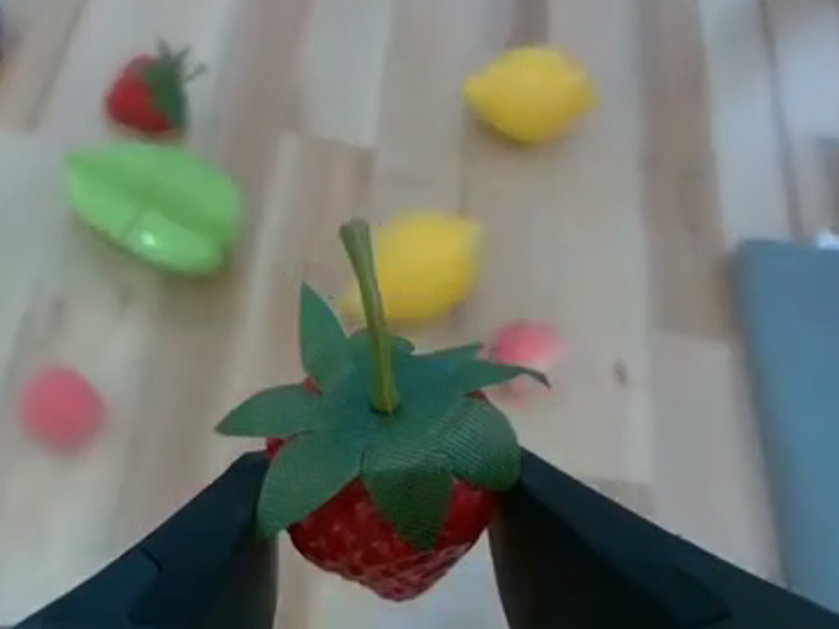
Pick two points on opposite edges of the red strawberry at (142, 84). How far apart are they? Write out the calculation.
True span ~ 3.1 cm
Opposite edges: (116, 78), (185, 95)
Span in the image = sqrt((185 - 116)**2 + (95 - 78)**2) = 71 px
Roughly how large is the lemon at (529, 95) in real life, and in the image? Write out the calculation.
True span ~ 4.9 cm
Opposite edges: (489, 124), (575, 65)
Span in the image = sqrt((575 - 489)**2 + (124 - 65)**2) = 104 px
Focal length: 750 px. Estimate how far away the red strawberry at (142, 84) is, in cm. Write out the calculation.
Depth = focal length * true span / span in the image = 750 * 3.1 / 71 = 32.7 cm
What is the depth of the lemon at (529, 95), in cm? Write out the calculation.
Depth = focal length * true span / span in the image = 750 * 4.9 / 104 = 35.3 cm
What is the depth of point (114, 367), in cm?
29.9
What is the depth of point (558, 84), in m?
0.345
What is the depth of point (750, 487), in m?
0.310
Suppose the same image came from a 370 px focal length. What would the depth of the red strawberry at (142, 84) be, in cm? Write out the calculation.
Depth = focal length * true span / span in the image = 370 * 3.1 / 71 = 16.2 cm
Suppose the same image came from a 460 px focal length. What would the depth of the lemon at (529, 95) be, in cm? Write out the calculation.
Depth = focal length * true span / span in the image = 460 * 4.9 / 104 = 21.7 cm
